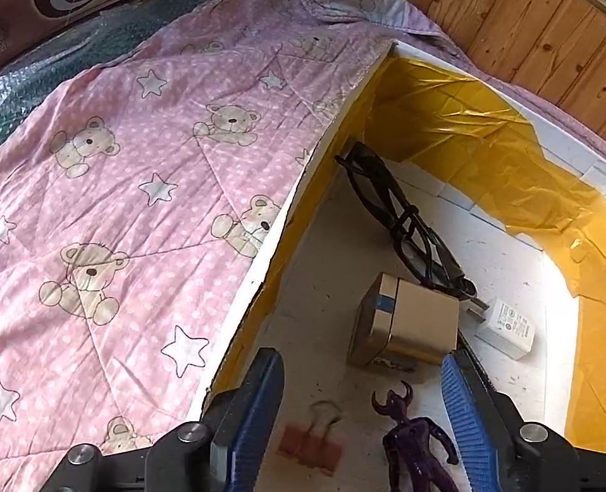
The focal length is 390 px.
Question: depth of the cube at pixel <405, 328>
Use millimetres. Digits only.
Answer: 202

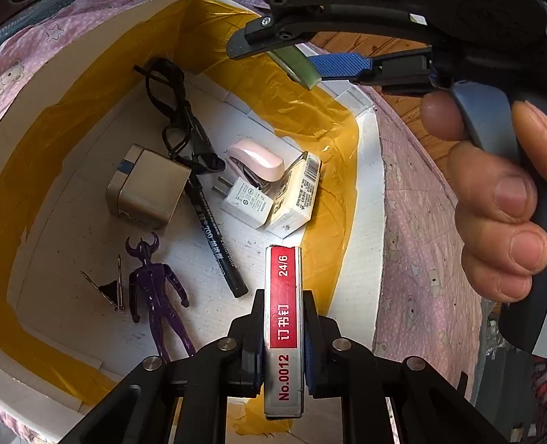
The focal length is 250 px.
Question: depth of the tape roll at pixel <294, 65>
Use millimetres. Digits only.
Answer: 111

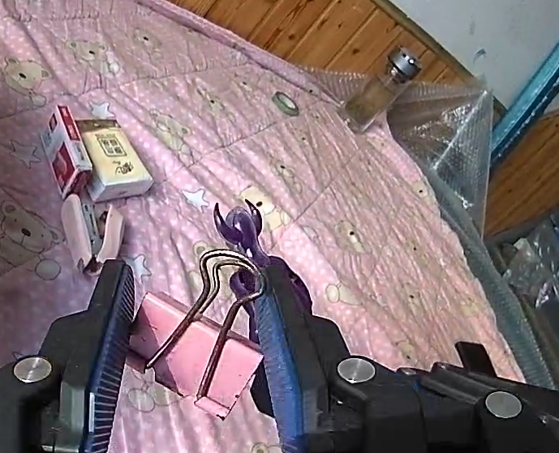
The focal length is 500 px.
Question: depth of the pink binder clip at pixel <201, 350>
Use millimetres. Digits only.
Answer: 118

